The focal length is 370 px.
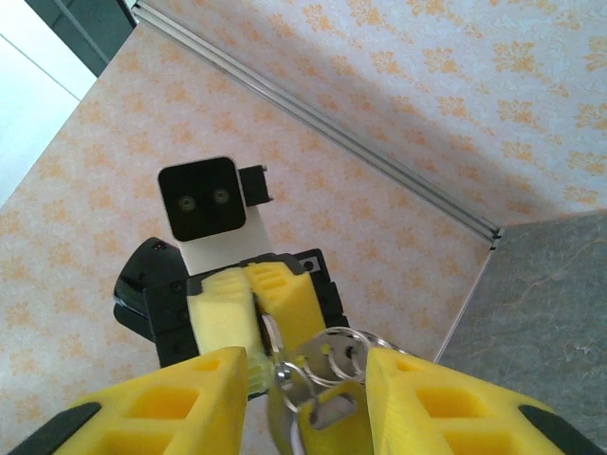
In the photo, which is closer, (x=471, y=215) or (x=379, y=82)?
(x=379, y=82)

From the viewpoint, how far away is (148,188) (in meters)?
0.798

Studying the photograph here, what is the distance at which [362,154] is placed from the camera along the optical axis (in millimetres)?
840

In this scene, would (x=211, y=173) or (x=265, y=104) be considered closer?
(x=211, y=173)

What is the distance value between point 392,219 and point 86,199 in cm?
66.9

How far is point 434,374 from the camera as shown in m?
0.074

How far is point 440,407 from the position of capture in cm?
7.2

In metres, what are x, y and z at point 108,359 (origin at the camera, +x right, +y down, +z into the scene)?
(-0.408, 0.278, 0.755)

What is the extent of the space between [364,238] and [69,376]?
678mm

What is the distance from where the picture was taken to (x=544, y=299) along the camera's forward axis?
0.575 m

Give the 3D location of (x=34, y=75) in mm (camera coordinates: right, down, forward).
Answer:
(-1536, -840, 2069)

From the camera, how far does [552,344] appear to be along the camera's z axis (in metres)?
0.515

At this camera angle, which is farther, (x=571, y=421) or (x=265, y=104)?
(x=265, y=104)

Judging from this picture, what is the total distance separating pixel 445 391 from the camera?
7.0 cm

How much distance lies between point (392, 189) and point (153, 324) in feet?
2.426

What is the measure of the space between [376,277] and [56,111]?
246.8cm

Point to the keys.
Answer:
(327, 417)

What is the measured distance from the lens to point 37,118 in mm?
2233
